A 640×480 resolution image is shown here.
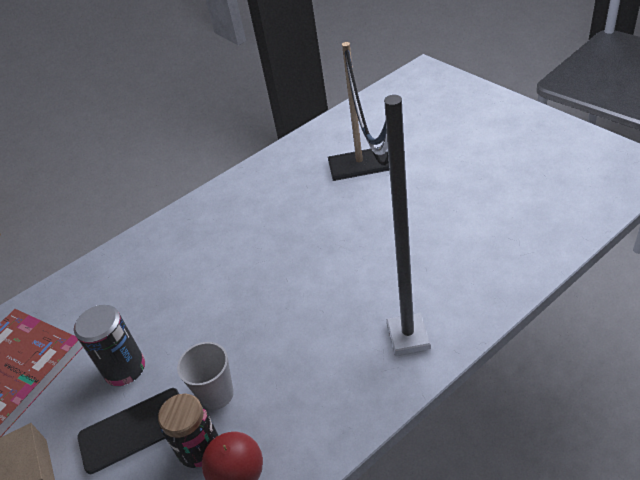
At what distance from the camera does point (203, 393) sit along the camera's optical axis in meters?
0.880

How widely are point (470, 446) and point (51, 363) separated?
3.497 feet

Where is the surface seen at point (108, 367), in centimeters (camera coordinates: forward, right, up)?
(93.5, -30.8, -18.6)

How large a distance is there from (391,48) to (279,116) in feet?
3.710

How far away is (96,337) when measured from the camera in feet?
2.923

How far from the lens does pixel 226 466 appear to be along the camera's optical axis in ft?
2.580

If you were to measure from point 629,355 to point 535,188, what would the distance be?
2.769 ft

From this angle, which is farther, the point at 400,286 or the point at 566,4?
the point at 566,4

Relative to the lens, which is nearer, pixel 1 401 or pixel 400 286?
pixel 400 286

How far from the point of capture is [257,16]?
6.374ft

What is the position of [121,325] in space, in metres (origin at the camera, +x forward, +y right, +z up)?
(0.918, -0.284, -0.122)

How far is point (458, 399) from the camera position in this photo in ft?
5.646

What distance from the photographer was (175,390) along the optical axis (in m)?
0.946

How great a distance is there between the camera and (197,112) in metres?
2.914

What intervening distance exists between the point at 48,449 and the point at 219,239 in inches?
17.60

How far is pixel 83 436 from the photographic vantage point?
2.993 ft

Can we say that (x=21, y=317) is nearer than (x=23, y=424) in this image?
No
